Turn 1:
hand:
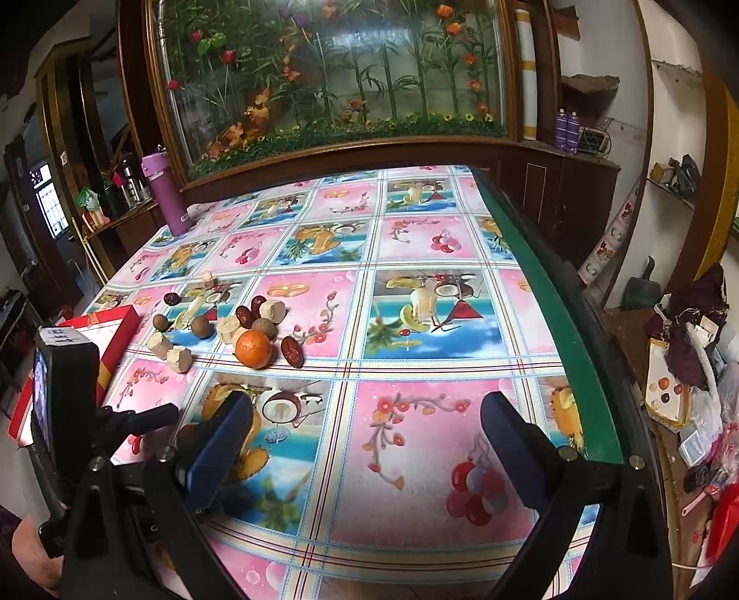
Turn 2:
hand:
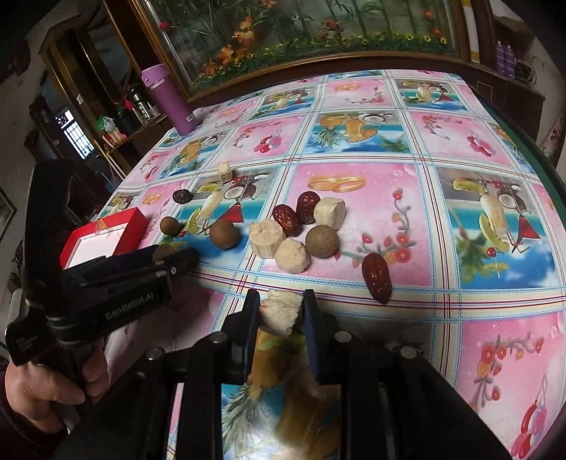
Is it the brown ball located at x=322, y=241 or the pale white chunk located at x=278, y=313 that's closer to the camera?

the pale white chunk

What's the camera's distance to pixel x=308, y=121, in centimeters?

~29.2 centimeters

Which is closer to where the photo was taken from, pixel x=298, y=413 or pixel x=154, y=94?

pixel x=298, y=413

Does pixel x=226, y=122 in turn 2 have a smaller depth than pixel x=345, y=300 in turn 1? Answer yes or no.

no

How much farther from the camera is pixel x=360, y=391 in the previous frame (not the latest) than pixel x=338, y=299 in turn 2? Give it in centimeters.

8.4 centimeters

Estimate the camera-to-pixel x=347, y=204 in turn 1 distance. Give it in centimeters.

~49.9 centimeters

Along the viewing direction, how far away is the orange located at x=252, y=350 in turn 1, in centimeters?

~22.6 centimeters

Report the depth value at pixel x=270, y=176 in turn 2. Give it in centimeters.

~23.0 centimeters

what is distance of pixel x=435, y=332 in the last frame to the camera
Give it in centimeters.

~9.6 centimeters

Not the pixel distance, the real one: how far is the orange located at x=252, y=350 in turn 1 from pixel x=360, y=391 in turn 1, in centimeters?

~9.7 centimeters

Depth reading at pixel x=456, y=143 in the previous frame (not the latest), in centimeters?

~108.0 centimeters

